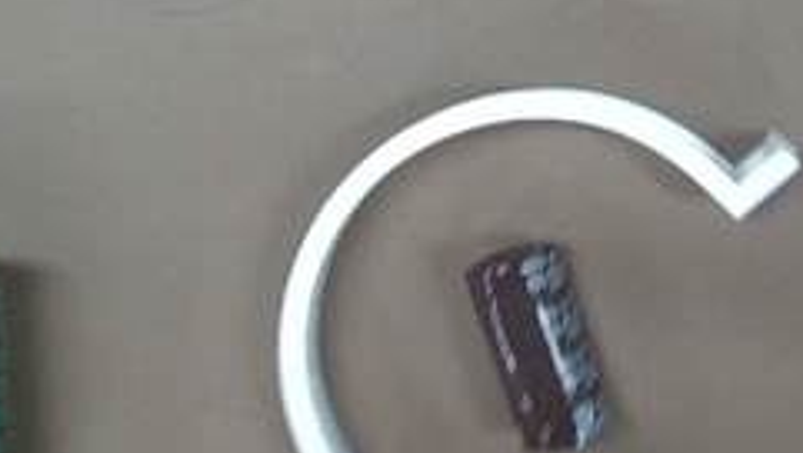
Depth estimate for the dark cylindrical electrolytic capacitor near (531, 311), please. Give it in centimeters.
39.7 cm
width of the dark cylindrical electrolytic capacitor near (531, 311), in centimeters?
2.9 cm
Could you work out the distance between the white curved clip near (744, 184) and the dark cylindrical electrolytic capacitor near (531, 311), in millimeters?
75 mm
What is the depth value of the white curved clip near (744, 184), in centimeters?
38.9 cm
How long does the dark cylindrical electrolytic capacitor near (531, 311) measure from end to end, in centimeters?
6.4 cm
